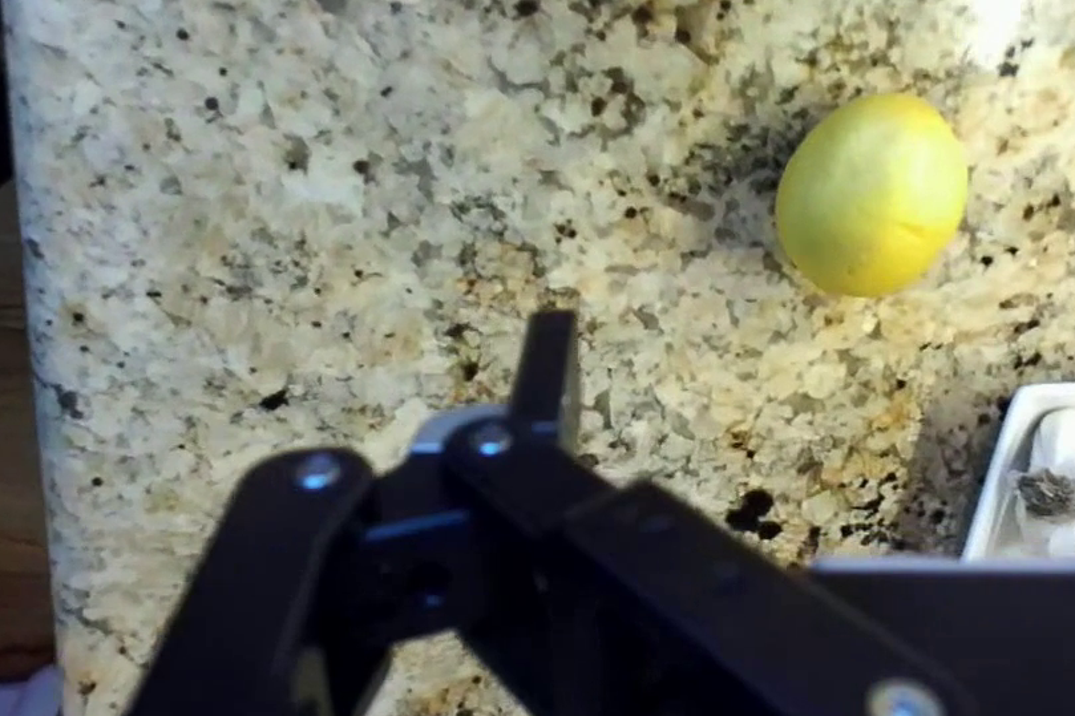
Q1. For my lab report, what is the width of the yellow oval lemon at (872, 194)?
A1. 57 mm

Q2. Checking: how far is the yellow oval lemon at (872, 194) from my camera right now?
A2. 301 mm from the camera.

